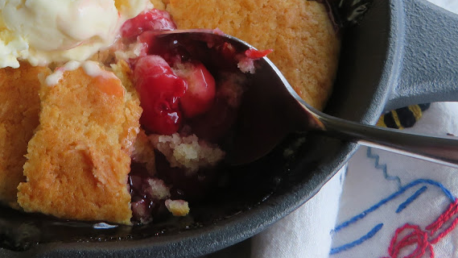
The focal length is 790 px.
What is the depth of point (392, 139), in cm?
20.3
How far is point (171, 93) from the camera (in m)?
0.223
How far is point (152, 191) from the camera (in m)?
0.225
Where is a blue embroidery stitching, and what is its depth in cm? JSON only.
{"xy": [356, 241], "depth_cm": 24.6}
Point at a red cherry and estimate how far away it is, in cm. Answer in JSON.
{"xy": [158, 94], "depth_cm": 22.3}
